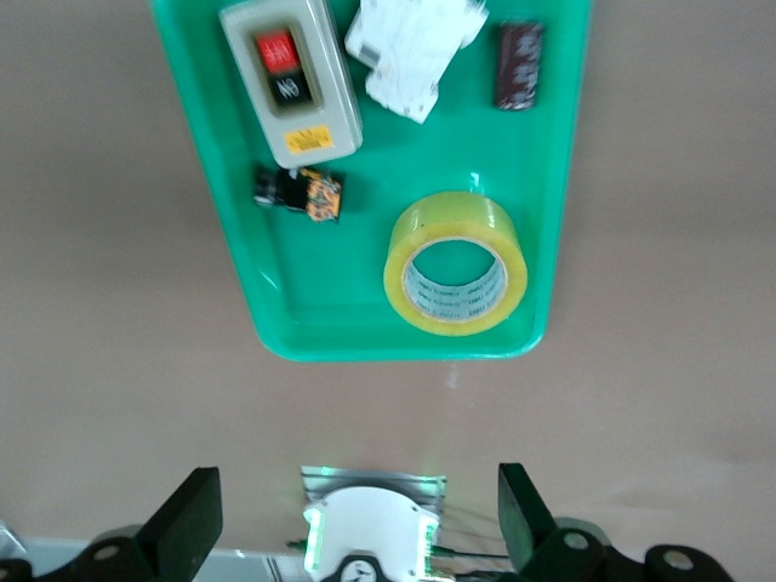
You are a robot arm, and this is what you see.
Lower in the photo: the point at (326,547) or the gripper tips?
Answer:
the point at (326,547)
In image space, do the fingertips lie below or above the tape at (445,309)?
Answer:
below
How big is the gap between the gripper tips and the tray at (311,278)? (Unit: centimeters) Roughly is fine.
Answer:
29 cm
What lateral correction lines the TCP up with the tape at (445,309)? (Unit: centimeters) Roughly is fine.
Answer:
6 cm right
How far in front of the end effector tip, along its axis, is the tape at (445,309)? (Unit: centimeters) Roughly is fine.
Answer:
24 cm
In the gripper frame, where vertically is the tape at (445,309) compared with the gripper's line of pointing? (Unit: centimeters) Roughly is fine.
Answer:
3 cm up
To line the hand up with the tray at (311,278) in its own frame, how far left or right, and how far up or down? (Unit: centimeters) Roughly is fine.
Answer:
6 cm left, 5 cm up
